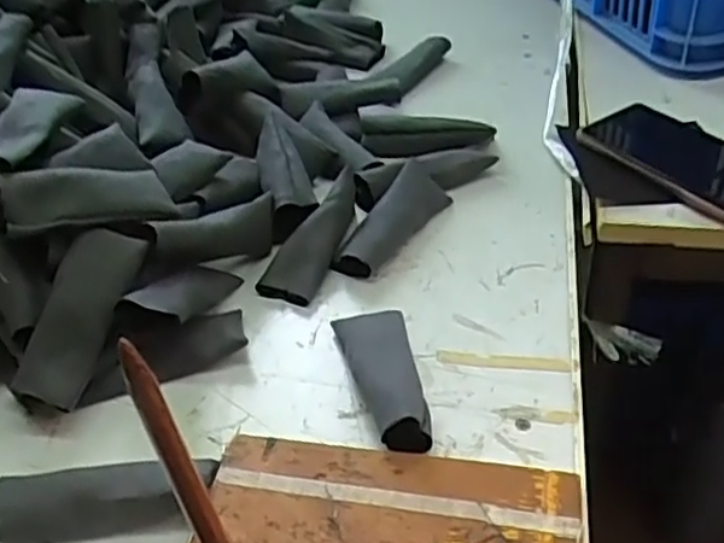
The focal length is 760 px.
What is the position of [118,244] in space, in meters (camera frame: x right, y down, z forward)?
(-0.143, -0.016, 0.448)

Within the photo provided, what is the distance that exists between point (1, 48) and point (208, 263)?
0.689 ft

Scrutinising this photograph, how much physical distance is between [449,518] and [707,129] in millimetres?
404

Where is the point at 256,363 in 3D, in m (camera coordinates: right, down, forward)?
(-0.063, 0.055, 0.459)

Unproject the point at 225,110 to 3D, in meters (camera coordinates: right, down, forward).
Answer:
(-0.111, -0.131, 0.619)

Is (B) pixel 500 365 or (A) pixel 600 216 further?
(A) pixel 600 216

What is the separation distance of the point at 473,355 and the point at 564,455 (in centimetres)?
8.3

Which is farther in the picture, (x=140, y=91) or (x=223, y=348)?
(x=140, y=91)

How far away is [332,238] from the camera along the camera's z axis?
51.5cm

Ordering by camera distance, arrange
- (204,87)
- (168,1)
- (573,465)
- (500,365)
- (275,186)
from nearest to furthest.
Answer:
(573,465), (500,365), (275,186), (204,87), (168,1)

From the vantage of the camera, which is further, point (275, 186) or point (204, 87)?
point (204, 87)

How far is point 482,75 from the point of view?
2.428 ft

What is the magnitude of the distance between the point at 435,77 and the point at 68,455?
1.596 feet

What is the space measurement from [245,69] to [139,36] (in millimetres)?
139

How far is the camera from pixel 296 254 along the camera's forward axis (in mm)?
511

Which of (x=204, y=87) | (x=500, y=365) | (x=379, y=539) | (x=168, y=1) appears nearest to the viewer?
(x=379, y=539)

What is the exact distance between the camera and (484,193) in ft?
1.897

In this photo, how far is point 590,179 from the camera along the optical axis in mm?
555

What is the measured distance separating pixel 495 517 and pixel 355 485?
69 mm

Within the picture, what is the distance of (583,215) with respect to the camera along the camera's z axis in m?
0.548

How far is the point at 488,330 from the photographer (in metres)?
0.467

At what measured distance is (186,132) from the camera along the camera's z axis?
0.599 meters

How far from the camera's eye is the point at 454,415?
0.417 m
